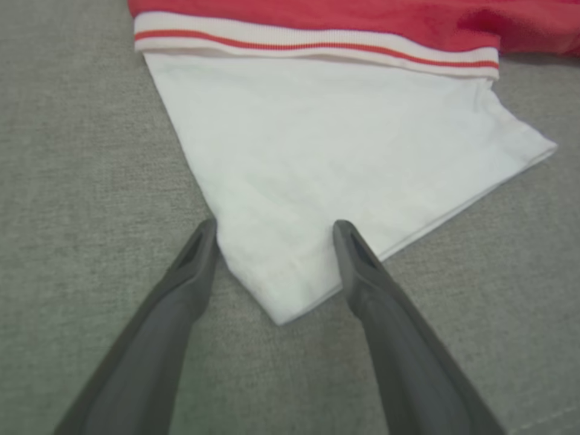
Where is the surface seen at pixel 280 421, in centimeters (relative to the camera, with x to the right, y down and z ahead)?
(-0.3, 6.6, 9.7)

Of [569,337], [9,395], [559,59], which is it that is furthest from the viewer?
[559,59]

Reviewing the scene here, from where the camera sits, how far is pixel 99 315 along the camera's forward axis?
98 millimetres

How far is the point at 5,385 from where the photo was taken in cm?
8.8

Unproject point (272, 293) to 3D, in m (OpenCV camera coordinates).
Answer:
(-0.006, 0.027, 0.107)

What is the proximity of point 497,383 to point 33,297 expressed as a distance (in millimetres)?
165

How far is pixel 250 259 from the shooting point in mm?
109

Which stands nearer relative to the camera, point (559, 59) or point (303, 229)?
point (303, 229)

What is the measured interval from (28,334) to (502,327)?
0.553ft

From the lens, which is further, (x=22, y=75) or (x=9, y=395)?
(x=22, y=75)

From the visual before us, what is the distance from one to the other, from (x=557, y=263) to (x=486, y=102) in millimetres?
79

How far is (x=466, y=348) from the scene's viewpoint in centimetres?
11.0

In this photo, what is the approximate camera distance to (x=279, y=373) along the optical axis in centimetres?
10.2

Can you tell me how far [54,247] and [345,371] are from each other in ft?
0.367

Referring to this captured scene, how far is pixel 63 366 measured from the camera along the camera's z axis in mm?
92

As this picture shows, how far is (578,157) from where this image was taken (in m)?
0.143

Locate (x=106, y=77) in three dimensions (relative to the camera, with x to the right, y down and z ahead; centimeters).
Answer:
(-8.2, -6.3, 12.8)

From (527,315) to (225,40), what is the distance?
173 mm

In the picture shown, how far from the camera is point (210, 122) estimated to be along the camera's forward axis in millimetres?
126

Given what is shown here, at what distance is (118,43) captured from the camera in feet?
0.439

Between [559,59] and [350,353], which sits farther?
[559,59]

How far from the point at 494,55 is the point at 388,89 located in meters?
0.060

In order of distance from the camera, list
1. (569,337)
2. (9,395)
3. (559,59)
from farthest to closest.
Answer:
(559,59) → (569,337) → (9,395)
